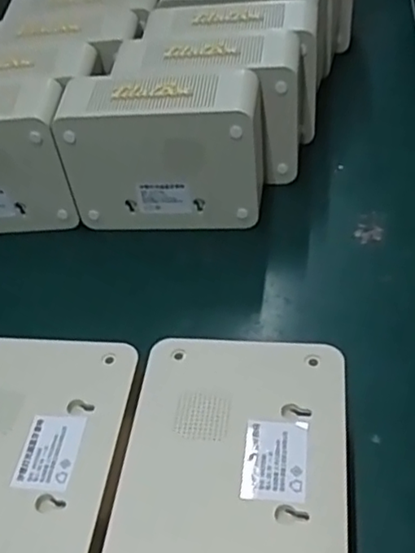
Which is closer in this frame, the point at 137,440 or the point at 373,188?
the point at 137,440

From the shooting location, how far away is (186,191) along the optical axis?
46.3 cm

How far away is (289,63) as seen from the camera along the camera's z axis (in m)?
0.452

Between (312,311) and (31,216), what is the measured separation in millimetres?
232

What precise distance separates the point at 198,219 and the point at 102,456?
0.228 metres

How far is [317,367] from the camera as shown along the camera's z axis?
323 millimetres

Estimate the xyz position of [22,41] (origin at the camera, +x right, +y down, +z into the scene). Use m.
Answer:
(-0.146, -0.184, 0.503)

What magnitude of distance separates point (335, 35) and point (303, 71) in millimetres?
168

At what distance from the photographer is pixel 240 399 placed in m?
0.312

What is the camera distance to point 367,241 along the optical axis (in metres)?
0.459

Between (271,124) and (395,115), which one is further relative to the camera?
(395,115)

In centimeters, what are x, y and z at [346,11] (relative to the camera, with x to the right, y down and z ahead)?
(13.5, -25.7, 63.3)

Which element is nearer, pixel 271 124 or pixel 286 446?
pixel 286 446

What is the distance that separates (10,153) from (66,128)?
0.051 metres

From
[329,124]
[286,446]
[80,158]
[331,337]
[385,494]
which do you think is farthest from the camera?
[329,124]

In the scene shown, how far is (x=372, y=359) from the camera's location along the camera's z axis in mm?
387

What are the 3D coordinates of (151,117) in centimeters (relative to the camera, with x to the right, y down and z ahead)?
(-3.7, -10.4, 41.8)

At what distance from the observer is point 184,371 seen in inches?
12.89

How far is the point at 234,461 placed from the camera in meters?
0.288

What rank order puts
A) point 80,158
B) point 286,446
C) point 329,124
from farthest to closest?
point 329,124 > point 80,158 > point 286,446

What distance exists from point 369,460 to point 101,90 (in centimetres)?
30.1

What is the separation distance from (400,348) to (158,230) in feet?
0.665

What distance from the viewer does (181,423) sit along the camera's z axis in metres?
0.305
